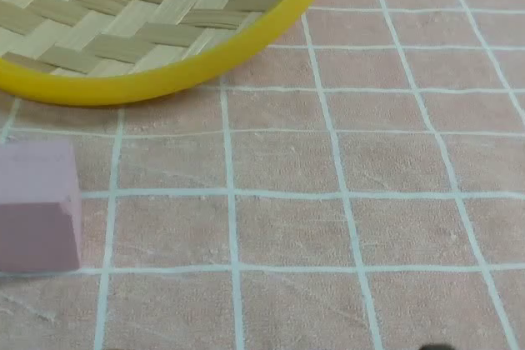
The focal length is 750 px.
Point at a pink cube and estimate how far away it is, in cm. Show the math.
Position in the image: (22, 177)
Edge pixels: (21, 141), (28, 272)
Size in pixels = √((28 - 21)² + (272 - 141)²) = 131 px
Physical size ≈ 4.7 cm
Depth = focal length · physical size / size in pixels = 750 · 4.7 / 131 = 26.9 cm
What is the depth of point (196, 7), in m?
0.38
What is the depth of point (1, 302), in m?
0.27
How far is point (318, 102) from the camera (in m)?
0.36
